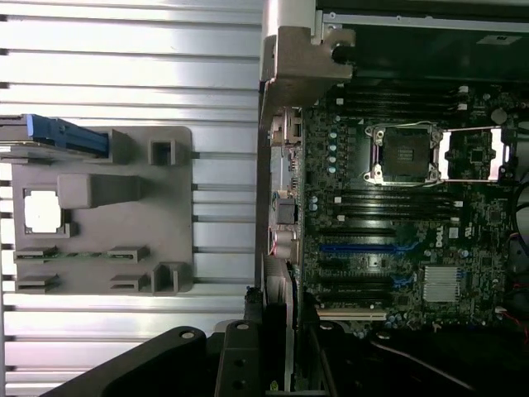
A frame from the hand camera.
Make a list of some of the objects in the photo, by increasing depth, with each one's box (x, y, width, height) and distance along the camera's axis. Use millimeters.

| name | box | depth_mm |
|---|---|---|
| blue black component | [0, 114, 109, 46] | 241 |
| silver CPU chip | [24, 190, 39, 43] | 384 |
| green computer motherboard | [292, 82, 225, 251] | 398 |
| blue black component | [320, 242, 98, 12] | 400 |

